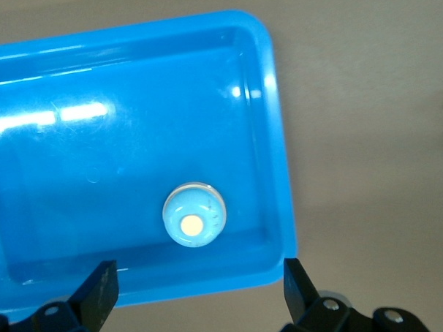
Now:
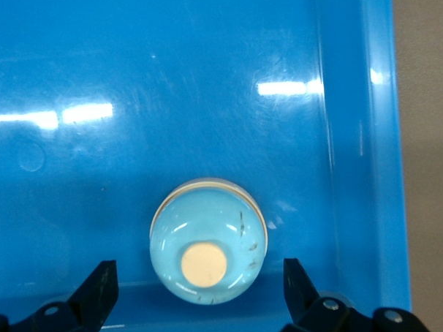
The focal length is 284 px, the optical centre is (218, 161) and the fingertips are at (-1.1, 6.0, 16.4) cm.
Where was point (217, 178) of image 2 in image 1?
[198, 182]
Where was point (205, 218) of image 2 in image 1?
[191, 203]
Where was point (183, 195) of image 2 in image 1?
[179, 192]
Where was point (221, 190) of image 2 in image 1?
[199, 189]
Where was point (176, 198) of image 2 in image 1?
[176, 194]
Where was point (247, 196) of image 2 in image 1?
[213, 190]
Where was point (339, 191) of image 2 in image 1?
[260, 182]
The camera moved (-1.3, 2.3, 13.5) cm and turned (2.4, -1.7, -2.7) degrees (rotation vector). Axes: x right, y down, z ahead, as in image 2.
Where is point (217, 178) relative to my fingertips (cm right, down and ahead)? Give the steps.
Match in image 1: (198, 182)
Lens distortion: small, but the point shifts too little to triangulate reliably
Depth ≈ 16.1 cm
Right of the camera = (x - centre x) · depth / focal length = (217 - 218) · 16.1 / 284 = -0.1 cm
Down from the camera = (y - centre y) · depth / focal length = (178 - 161) · 16.1 / 284 = 1.0 cm
Offset = (right, down, depth) - fingertips = (-0.1, 1.0, 16.1) - (-1.1, 6.0, 16.4) = (1.0, -5.0, -0.3) cm
If I closed now, would that point be between the fingertips? no
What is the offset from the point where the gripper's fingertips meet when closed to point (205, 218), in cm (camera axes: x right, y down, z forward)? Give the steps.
Match in image 1: (191, 203)
Lens distortion: small
Corrected for the turn = (191, 203) rotated by (-2.4, 1.7, 2.7) degrees = (197, 214)
Shift in x = 197 - 205 = -8 px, too small to triangulate
Depth ≈ 13.3 cm
Right of the camera = (x - centre x) · depth / focal length = (205 - 218) · 13.3 / 284 = -0.6 cm
Down from the camera = (y - centre y) · depth / focal length = (218 - 161) · 13.3 / 284 = 2.7 cm
Offset = (right, down, depth) - fingertips = (-0.6, 2.7, 13.3) - (-1.1, 6.0, 16.4) = (0.5, -3.3, -3.1) cm
If I closed now, would that point be between the fingertips? no
